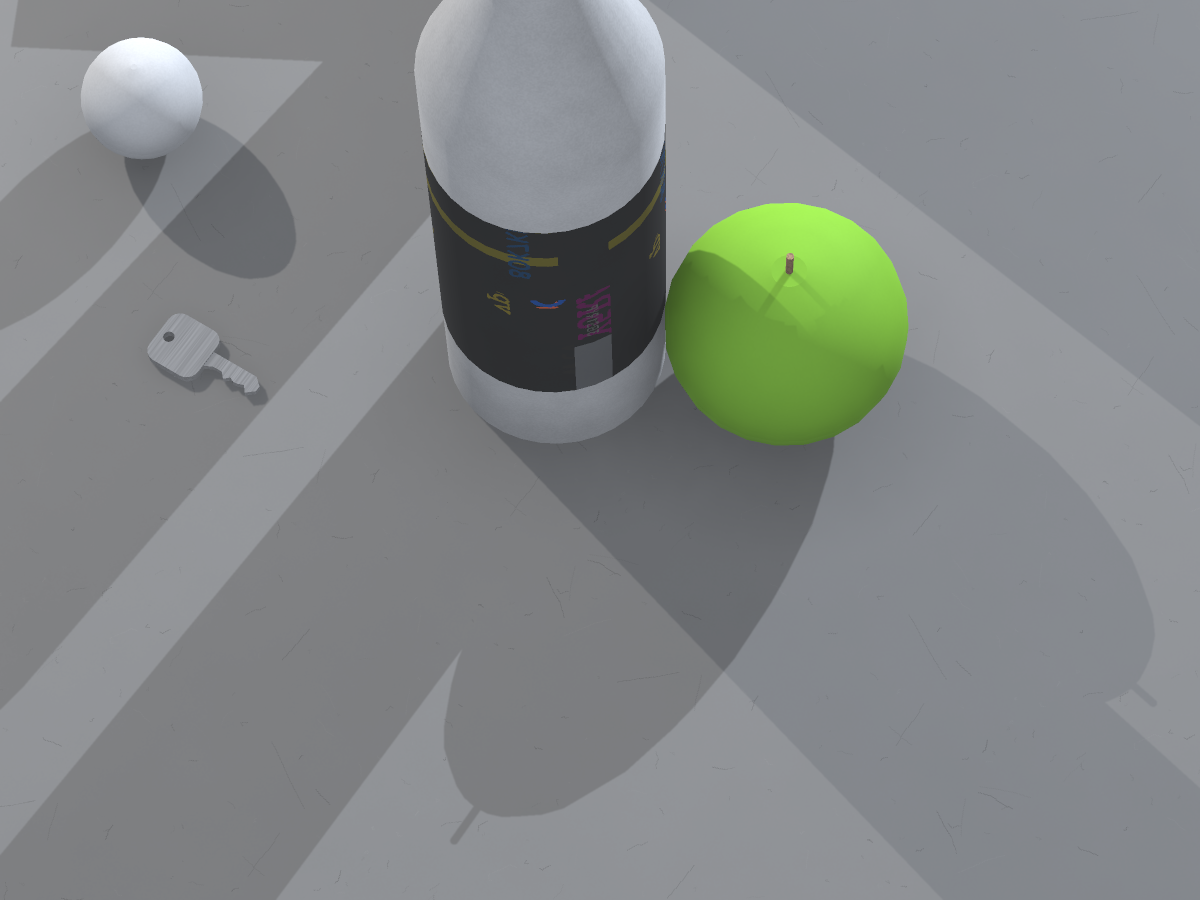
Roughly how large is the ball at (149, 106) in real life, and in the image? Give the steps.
Real span ~ 4.2 cm
Edge pixels: (98, 55), (184, 141)
Span in pixels = sqrt((184 - 98)**2 + (141 - 55)**2) = 122 px
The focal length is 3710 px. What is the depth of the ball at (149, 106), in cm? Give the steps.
Distance from the camera = focal length * real span / span in pixels = 3710 * 4.2 / 122 = 127.7 cm
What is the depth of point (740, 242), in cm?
122.6
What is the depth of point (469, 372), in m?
1.25
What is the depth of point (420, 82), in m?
1.12
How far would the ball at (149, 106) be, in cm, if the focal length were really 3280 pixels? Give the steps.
Distance from the camera = focal length * real span / span in pixels = 3280 * 4.2 / 122 = 112.9 cm
